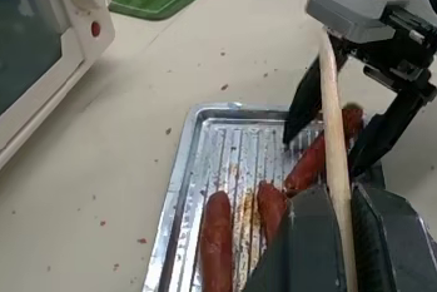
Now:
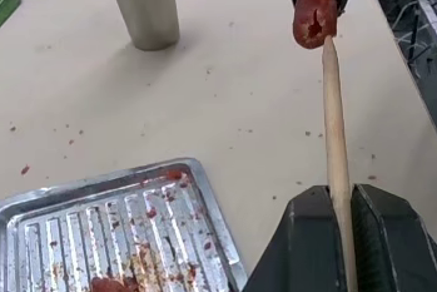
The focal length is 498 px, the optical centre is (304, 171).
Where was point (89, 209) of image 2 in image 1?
[267, 130]
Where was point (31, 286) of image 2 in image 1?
[210, 174]
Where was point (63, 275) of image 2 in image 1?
[235, 174]
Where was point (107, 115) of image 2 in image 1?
[301, 61]
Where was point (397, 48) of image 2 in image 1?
out of view
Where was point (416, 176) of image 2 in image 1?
out of view
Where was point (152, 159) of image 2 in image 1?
hidden
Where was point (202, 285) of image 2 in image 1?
hidden
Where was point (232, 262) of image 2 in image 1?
hidden
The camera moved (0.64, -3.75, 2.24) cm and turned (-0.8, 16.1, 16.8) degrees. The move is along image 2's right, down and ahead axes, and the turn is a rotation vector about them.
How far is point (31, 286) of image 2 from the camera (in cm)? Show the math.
Same point in image 1: (210, 174)
Lens distortion: small
With the camera's turn undone = (210, 174) rotated by (0.8, -16.1, -16.8) degrees = (59, 219)
Disparity in y = 219 - 286 = -67 px
Pixels from centre = 219 - 171 = 48 px
Depth = (focal length × move down - pixels from centre × move ahead) / disparity = (498 × (-3.75) - 48 × 2.24) / (-67) = (-1867.5 - 107.52) / (-67) = -1975.02 / (-67) = 29.5 cm
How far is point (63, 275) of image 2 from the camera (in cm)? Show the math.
Same point in image 1: (235, 174)
Lens distortion: small
With the camera's turn undone = (235, 174) rotated by (0.8, -16.1, -16.8) degrees = (88, 210)
Disparity in y = 210 - 275 = -65 px
Pixels from centre = 210 - 171 = 39 px
Depth = (focal length × move down - pixels from centre × move ahead) / disparity = (498 × (-3.75) - 39 × 2.24) / (-65) = (-1867.5 - 87.36) / (-65) = -1954.86 / (-65) = 30.1 cm
